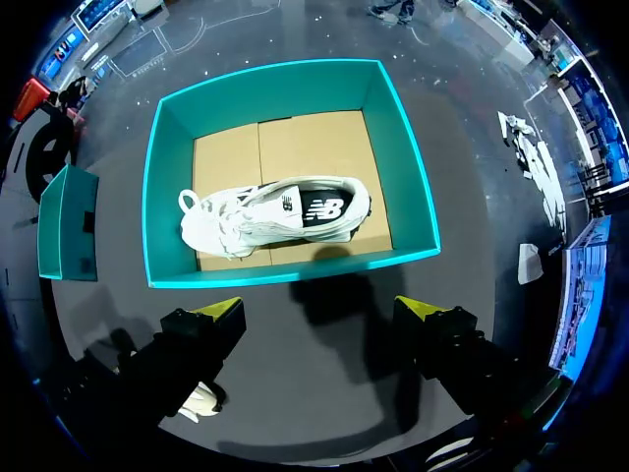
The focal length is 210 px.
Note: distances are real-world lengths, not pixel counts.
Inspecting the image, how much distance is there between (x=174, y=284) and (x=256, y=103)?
312 mm

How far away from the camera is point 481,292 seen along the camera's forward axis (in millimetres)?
350

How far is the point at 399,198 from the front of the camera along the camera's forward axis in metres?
0.298

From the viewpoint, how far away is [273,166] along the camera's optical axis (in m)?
0.356

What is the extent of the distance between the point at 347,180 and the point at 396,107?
132mm

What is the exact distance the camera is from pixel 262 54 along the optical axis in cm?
40.4

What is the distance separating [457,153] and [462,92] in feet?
0.861

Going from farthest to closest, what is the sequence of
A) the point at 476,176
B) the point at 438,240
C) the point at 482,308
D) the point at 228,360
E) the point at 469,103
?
1. the point at 469,103
2. the point at 476,176
3. the point at 482,308
4. the point at 228,360
5. the point at 438,240

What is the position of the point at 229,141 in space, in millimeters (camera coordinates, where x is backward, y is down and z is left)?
(-357, -167, 175)

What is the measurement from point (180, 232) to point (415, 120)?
1.707 ft

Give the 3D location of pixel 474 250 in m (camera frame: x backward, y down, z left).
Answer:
(-0.361, 0.052, -0.337)

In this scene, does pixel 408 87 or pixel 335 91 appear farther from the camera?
pixel 408 87

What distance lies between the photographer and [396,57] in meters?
0.423

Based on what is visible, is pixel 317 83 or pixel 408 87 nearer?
pixel 317 83

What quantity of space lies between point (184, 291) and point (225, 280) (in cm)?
21.6

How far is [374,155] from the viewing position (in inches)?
14.38

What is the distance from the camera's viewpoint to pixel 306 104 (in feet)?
1.117

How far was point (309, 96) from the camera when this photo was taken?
32.0 centimetres

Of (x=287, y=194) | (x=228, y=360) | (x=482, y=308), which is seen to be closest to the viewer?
(x=287, y=194)

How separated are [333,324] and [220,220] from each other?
0.248 meters

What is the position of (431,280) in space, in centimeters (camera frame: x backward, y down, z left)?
(-34.9, 10.4, -21.6)

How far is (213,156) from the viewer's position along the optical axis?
0.353 m
